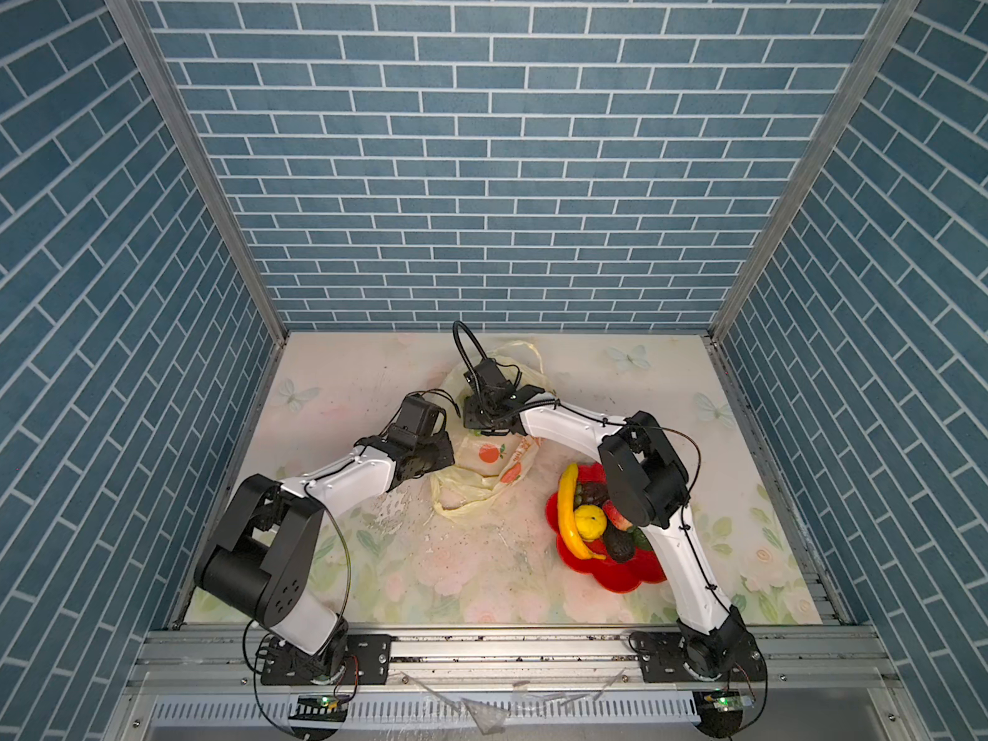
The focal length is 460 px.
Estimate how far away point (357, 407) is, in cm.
108.5
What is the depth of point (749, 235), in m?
1.054
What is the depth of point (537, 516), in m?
0.908
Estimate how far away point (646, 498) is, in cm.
58.9
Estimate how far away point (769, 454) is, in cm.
106.2
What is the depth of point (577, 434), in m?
0.651
